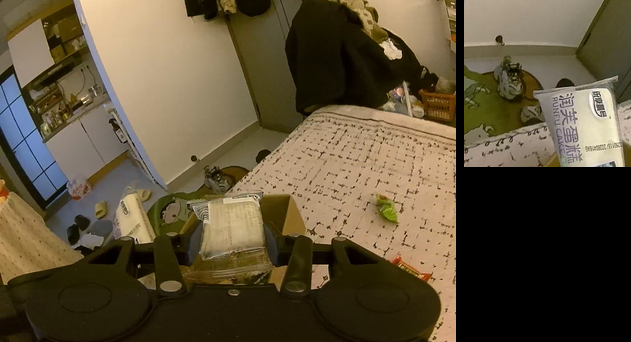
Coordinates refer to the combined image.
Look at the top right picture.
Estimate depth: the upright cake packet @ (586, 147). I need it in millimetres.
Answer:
Approx. 121 mm
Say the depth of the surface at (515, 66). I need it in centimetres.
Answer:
Approx. 116.9 cm
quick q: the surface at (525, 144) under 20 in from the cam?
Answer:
Yes
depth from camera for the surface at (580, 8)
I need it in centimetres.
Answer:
Approx. 155.4 cm
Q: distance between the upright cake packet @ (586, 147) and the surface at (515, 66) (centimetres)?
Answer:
Approx. 107.1 cm
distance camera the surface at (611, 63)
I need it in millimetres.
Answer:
Approx. 1575 mm
